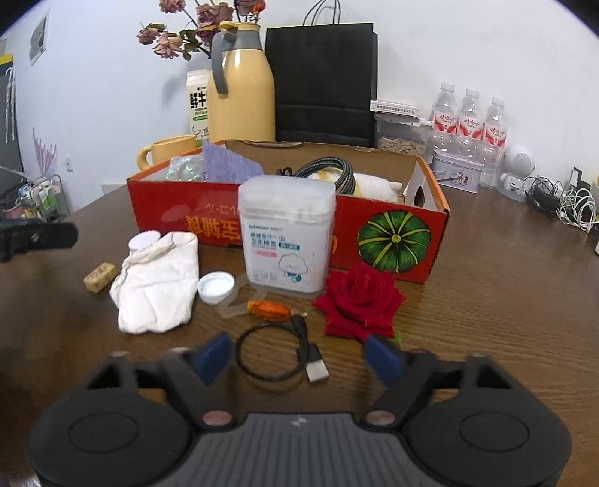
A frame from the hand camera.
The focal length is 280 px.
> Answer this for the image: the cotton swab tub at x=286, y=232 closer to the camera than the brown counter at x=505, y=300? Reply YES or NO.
YES
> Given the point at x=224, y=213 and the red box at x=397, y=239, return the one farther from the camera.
I'd go with the point at x=224, y=213.
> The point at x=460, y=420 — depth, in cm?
4.9 cm or so.
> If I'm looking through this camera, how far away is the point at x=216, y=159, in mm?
I'd say 322 mm.
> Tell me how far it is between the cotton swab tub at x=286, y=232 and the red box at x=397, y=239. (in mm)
Estimated: 90 mm.
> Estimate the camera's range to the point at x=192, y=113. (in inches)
Depth: 21.6 in.
